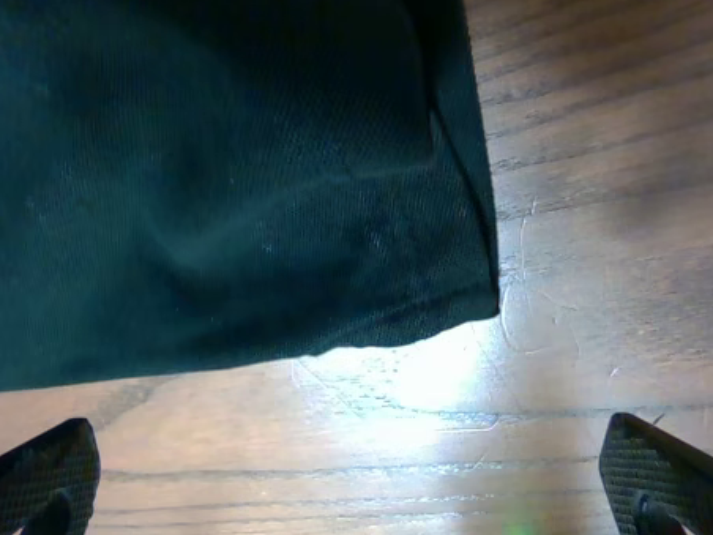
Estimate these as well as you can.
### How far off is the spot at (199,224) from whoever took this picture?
About 12.8 centimetres

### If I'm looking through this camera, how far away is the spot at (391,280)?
About 13.2 centimetres

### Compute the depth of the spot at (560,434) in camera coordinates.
About 15.7 centimetres

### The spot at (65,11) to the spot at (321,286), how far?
About 8.5 centimetres

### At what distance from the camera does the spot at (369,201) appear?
About 12.1 centimetres

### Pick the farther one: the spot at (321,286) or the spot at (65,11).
The spot at (321,286)

